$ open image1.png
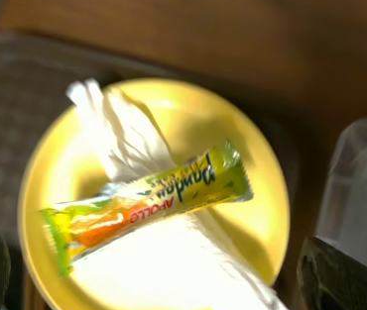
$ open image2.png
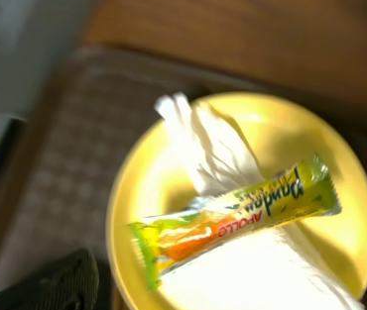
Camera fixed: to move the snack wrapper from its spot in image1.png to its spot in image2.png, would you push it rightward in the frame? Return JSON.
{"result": "yes"}
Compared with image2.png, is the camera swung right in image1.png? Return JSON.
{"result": "yes"}
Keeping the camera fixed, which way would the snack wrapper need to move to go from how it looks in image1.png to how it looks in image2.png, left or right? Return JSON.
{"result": "right"}
